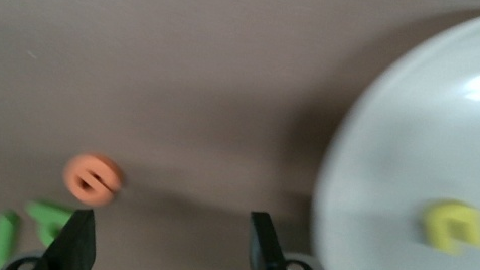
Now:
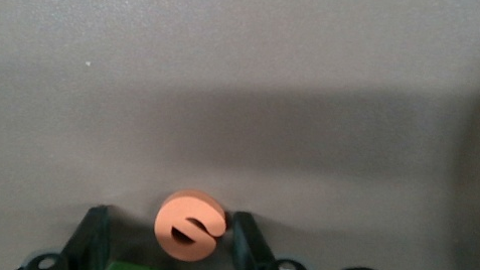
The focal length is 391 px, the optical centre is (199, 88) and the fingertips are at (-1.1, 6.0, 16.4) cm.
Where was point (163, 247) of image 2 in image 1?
[69, 188]
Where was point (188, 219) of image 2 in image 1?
[91, 173]
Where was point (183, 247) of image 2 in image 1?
[86, 192]
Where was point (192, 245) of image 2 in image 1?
[94, 193]
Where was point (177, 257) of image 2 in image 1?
[79, 198]
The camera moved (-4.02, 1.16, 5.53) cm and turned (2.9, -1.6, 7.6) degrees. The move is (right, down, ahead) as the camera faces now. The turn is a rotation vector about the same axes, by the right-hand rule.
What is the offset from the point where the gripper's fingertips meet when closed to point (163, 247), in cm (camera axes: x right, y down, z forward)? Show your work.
In image 1: (69, 188)
Lens distortion: small
Without the rotation = (69, 188) rotated by (-2.9, 1.6, -7.6) degrees = (95, 224)
Disparity in x = 95 - 163 = -68 px
Pixels from centre = 95 - 199 = -104 px
Depth = (focal length * move right - pixels from centre * move ahead) / disparity = (391 * (-4.02) - (-104) * 5.53) / (-68) = (-1571.82 - (-575.12)) / (-68) = -996.7 / (-68) = 14.7 cm
Right of the camera = (x - centre x) * depth / focal length = (163 - 199) * 14.7 / 391 = -1.4 cm
Down from the camera = (y - centre y) * depth / focal length = (247 - 88) * 14.7 / 391 = 6.0 cm
Offset = (right, down, depth) - fingertips = (-1.4, 6.0, 14.7) - (-1.1, 6.0, 16.4) = (-0.3, 0.0, -1.7) cm
Would closing now pinch that exact spot? yes
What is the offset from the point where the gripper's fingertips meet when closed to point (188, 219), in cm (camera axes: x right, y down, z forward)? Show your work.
In image 1: (91, 173)
Lens distortion: small
Without the rotation = (91, 173) rotated by (-2.9, 1.6, -7.6) degrees = (115, 206)
Disparity in x = 115 - 188 = -73 px
Pixels from centre = 115 - 199 = -84 px
Depth = (focal length * move right - pixels from centre * move ahead) / disparity = (391 * (-4.02) - (-84) * 5.53) / (-73) = (-1571.82 - (-464.52)) / (-73) = -1107.3 / (-73) = 15.2 cm
Right of the camera = (x - centre x) * depth / focal length = (188 - 199) * 15.2 / 391 = -0.4 cm
Down from the camera = (y - centre y) * depth / focal length = (219 - 88) * 15.2 / 391 = 5.1 cm
Offset = (right, down, depth) - fingertips = (-0.4, 5.1, 15.2) - (-1.1, 6.0, 16.4) = (0.7, -0.9, -1.2) cm
Would closing now pinch that exact spot? maybe
